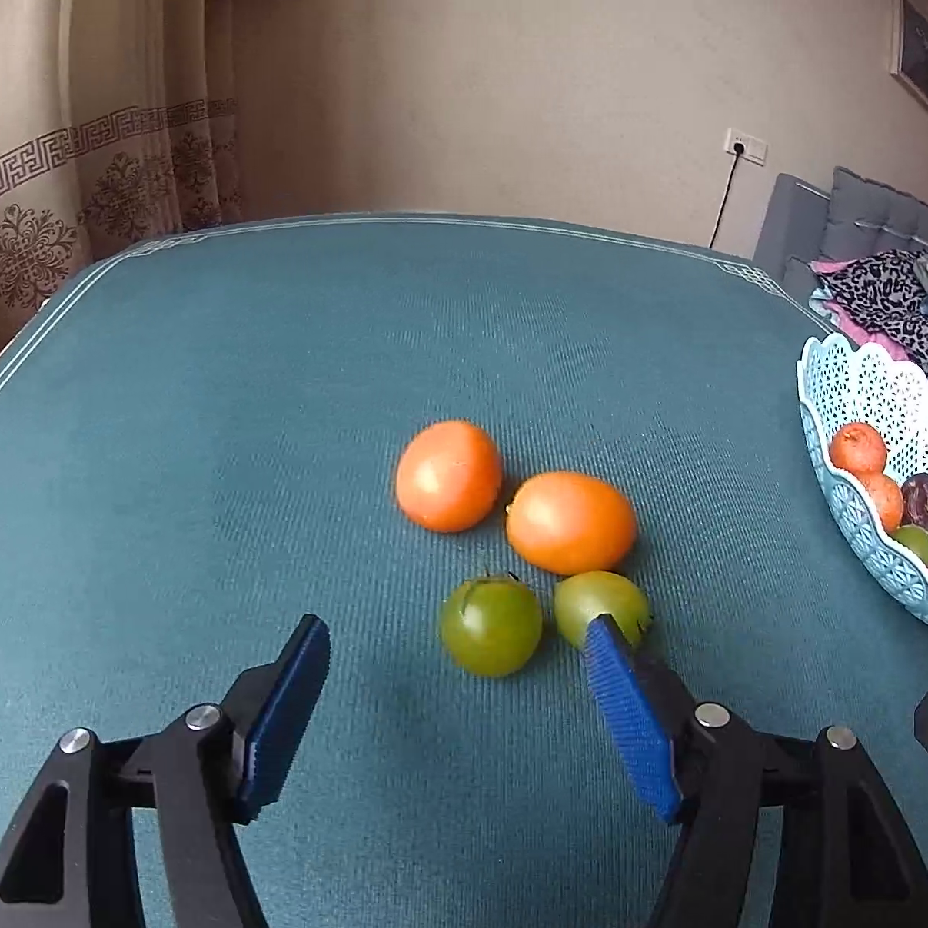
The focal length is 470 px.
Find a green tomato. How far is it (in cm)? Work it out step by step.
Position in the image: (490, 622)
Endpoints: (439, 626), (542, 626)
Apparent span = 542 - 439 = 103 px
Actual span ~ 3.0 cm
Depth = focal length * actual span / apparent span = 470 * 3.0 / 103 = 13.7 cm
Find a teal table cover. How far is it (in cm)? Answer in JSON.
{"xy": [166, 473], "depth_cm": 18.0}
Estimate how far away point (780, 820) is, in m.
0.106
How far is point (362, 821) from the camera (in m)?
0.110
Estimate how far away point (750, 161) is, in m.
1.034
